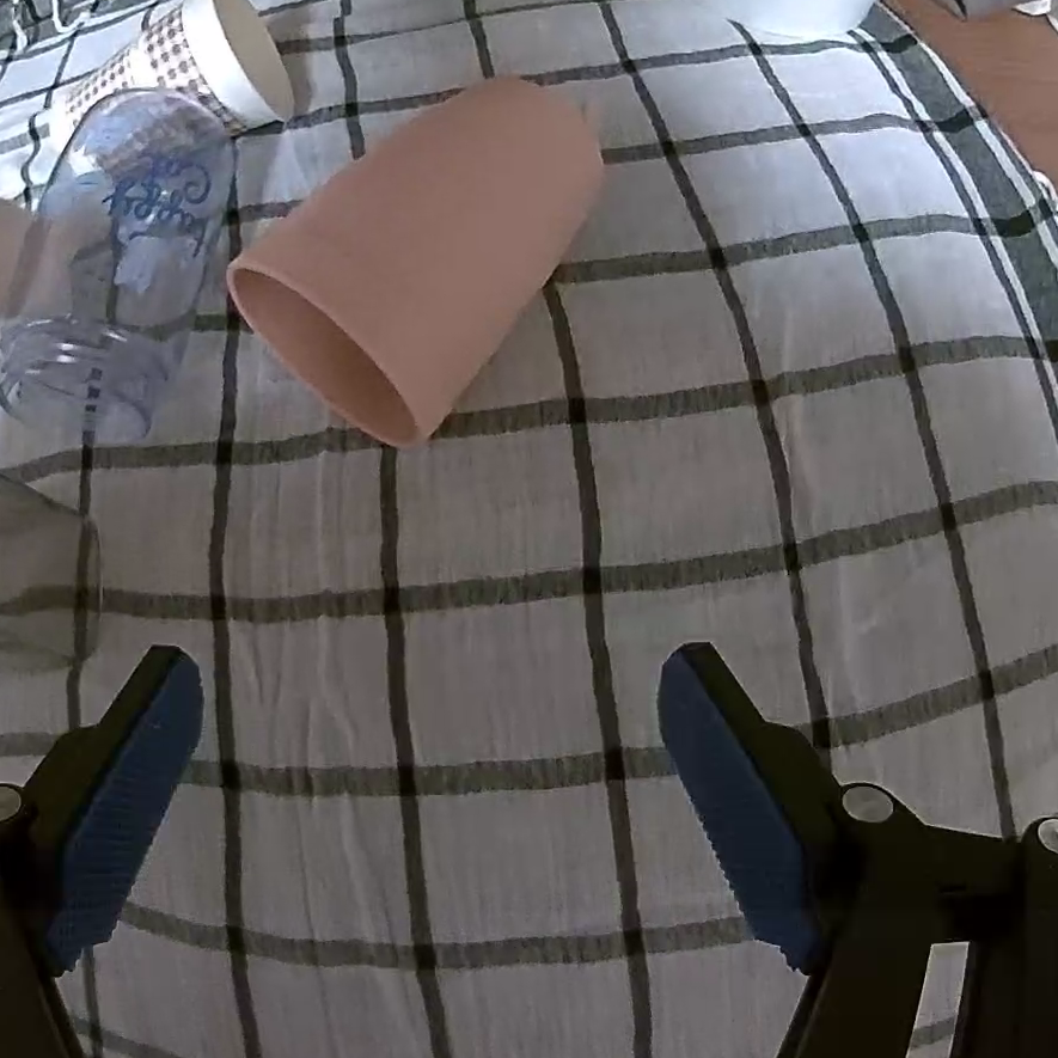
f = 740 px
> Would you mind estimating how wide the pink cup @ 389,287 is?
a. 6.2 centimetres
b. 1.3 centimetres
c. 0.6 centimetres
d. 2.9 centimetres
a
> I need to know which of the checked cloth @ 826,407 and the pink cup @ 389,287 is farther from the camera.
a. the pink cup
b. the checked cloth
b
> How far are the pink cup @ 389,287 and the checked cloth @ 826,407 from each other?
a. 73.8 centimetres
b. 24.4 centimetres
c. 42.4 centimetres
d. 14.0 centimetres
d
